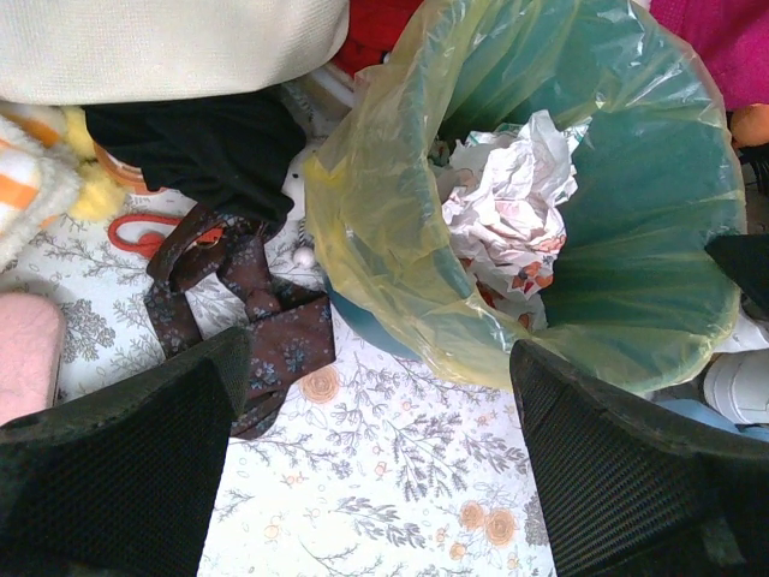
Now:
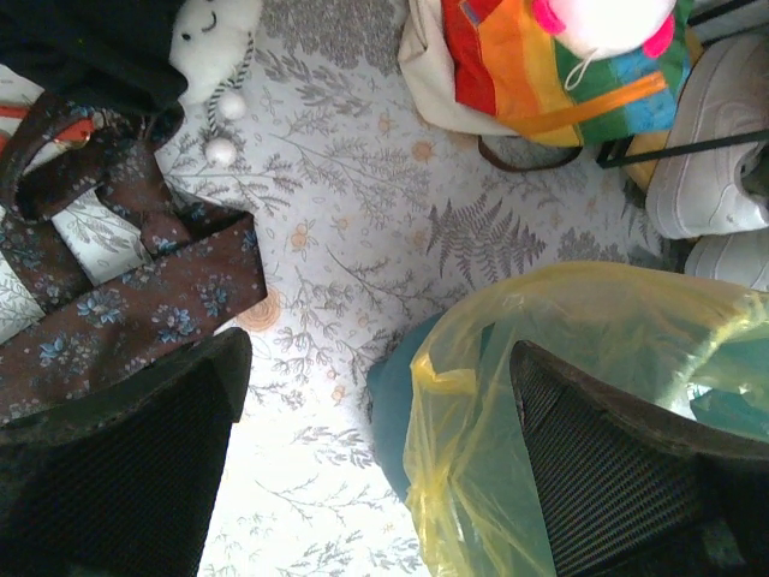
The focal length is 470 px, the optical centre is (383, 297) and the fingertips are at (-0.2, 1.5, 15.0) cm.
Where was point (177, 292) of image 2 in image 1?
[267, 349]
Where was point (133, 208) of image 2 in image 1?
[244, 285]
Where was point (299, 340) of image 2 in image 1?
[352, 416]
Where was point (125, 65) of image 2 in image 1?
[260, 191]
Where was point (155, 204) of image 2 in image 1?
[260, 283]
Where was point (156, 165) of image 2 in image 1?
[264, 254]
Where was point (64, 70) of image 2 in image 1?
[220, 193]
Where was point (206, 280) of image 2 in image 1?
[289, 342]
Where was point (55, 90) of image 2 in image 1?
[211, 205]
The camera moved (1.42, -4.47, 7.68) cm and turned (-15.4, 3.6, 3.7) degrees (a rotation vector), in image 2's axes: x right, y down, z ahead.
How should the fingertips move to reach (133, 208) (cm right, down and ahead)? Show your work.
Same point in image 1: (244, 285)
Lens distortion: small
With the camera's turn undone = (244, 285) rotated by (15.4, -3.6, -3.7) degrees = (200, 164)
Shift in x = 200 - 133 = 67 px
Pixels from centre = 200 - 383 = -183 px
Depth = (focal length * move right - pixels from centre * move ahead) / shift = (470 * 1.42 - (-183) * 7.68) / 67 = (667.4 - (-1405.44)) / 67 = 2072.84 / 67 = 30.9 cm
Right of the camera = (x - centre x) * depth / focal length = (133 - 383) * 30.9 / 470 = -16.4 cm
Down from the camera = (y - centre y) * depth / focal length = (208 - 297) * 30.9 / 470 = -5.9 cm
From the fingertips = (right, down, depth) - fingertips = (-16.4, -5.9, 30.9) - (-0.2, 1.5, 15.0) = (-16.2, -7.4, 15.9) cm
Would closing now pinch that exact spot? no
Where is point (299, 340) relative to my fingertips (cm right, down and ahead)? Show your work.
Same point in image 1: (352, 416)
Lens distortion: small
With the camera's turn undone = (352, 416) rotated by (15.4, -3.6, -3.7) degrees = (327, 290)
Shift in y = 290 - 340 = -50 px
Pixels from centre = 290 - 297 = -7 px
Depth = (focal length * move down - pixels from centre * move ahead) / shift = (470 * (-4.47) - (-7) * 7.68) / (-50) = (-2100.9 - (-53.76)) / (-50) = -2047.14 / (-50) = 40.9 cm
Right of the camera = (x - centre x) * depth / focal length = (299 - 383) * 40.9 / 470 = -7.3 cm
Down from the camera = (y - centre y) * depth / focal length = (340 - 297) * 40.9 / 470 = 3.7 cm
From the fingertips = (right, down, depth) - fingertips = (-7.3, 3.7, 40.9) - (-0.2, 1.5, 15.0) = (-7.1, 2.2, 25.9) cm
Would closing now pinch that exact spot? no
